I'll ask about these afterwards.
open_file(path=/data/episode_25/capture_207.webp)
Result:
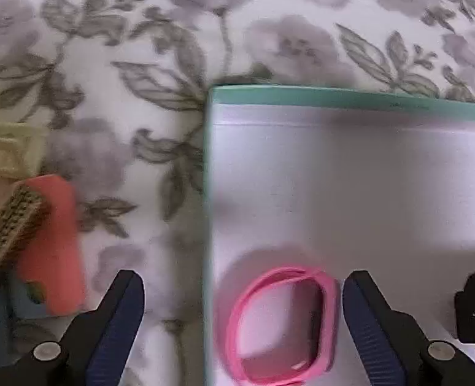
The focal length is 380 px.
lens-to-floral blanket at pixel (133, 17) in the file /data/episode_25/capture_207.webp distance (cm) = 23
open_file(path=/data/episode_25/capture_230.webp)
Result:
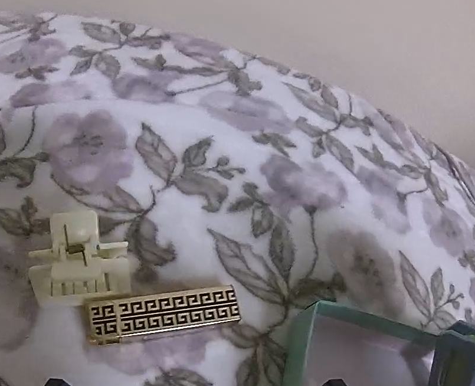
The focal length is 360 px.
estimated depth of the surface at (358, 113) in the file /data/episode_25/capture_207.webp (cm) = 20
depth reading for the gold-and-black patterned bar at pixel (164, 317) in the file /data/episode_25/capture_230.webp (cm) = 17
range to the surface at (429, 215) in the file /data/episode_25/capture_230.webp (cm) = 30
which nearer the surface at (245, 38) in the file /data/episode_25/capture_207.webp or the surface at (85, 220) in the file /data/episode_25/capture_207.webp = surface at (85, 220) in the file /data/episode_25/capture_207.webp
